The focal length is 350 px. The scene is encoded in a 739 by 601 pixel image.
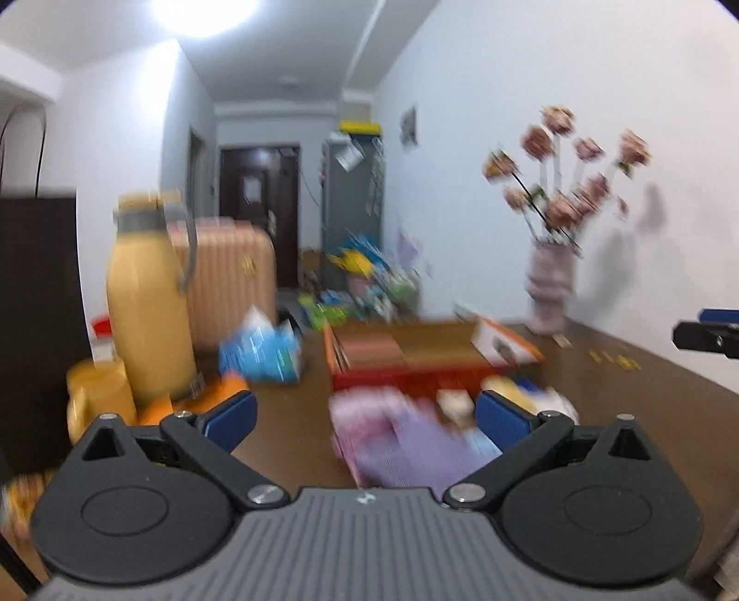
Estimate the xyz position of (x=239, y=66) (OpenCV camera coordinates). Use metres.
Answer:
(-1.351, -2.522, 2.756)

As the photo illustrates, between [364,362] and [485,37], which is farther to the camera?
[485,37]

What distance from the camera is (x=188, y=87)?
8.426 feet

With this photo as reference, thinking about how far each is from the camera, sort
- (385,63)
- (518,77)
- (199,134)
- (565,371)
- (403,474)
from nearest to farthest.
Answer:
(403,474), (565,371), (518,77), (385,63), (199,134)

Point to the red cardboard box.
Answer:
[416,365]

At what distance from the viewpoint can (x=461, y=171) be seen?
5.422 feet

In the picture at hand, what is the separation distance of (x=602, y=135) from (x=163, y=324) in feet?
3.81

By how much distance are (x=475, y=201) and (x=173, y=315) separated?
57.20 inches

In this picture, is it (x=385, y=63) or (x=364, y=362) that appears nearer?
(x=364, y=362)

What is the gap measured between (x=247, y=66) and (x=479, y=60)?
268.4 centimetres

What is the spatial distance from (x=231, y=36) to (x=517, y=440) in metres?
3.38

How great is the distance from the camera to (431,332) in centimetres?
68.8

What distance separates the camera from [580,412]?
1.446ft

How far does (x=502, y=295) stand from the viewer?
1.39m

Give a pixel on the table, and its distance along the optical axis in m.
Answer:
(647, 398), 0.451 m

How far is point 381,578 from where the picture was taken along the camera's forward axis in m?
0.04

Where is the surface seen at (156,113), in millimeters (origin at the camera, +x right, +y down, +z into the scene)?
(-1746, -1608, 2109)

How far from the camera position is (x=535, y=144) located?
1.963 ft

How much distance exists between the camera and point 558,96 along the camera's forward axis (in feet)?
2.89
